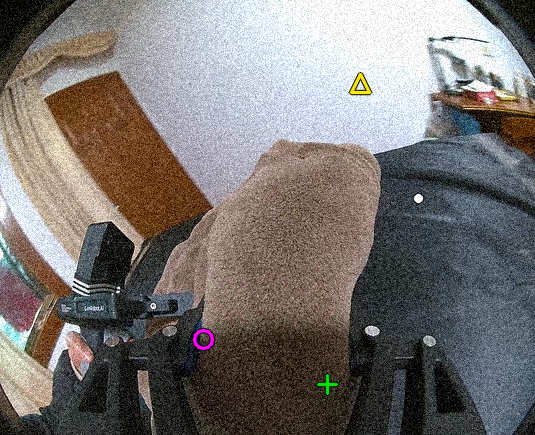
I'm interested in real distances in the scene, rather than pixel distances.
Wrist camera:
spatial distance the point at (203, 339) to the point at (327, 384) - 53 mm
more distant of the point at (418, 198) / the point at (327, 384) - the point at (418, 198)
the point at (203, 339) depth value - 76 mm
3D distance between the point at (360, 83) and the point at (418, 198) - 1366 mm
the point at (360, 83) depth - 1056 mm
